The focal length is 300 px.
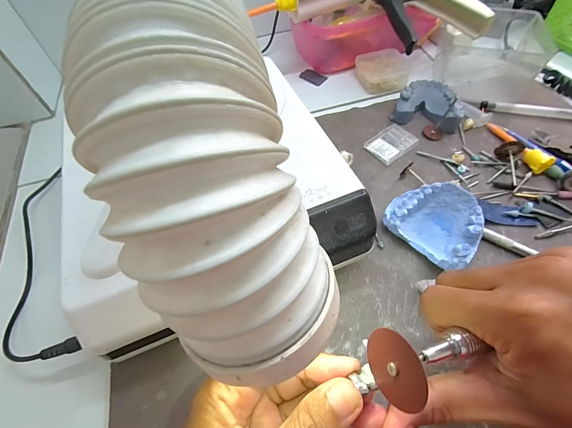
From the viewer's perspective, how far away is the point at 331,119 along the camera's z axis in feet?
1.097

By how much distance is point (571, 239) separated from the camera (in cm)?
24.3

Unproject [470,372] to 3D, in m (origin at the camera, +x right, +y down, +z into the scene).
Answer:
(0.088, 0.075, 0.141)

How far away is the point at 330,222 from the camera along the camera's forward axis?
0.192 m

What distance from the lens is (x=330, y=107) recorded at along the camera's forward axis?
351mm

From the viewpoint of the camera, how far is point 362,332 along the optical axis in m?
0.213

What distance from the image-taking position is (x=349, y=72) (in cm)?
38.2

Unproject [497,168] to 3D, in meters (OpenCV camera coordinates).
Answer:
(0.201, -0.043, 0.283)

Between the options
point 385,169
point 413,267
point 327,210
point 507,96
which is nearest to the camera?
point 327,210

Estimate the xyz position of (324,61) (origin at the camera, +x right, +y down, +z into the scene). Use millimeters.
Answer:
(50, -195, 387)

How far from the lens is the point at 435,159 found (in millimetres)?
296

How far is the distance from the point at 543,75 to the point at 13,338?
0.573 metres

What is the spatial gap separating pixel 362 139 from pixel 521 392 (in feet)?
0.805

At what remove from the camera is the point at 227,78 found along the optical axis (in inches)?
2.99

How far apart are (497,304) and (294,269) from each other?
0.098 metres

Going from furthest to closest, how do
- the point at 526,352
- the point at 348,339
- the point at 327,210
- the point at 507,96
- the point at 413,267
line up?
the point at 507,96, the point at 413,267, the point at 348,339, the point at 327,210, the point at 526,352

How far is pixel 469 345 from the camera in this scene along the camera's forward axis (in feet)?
0.456

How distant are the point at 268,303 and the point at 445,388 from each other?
107 mm

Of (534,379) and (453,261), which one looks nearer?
(534,379)

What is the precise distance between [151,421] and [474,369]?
19.1 cm

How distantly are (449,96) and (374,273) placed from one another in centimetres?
21.4

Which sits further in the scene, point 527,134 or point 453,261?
point 527,134

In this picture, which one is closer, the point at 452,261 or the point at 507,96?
the point at 452,261
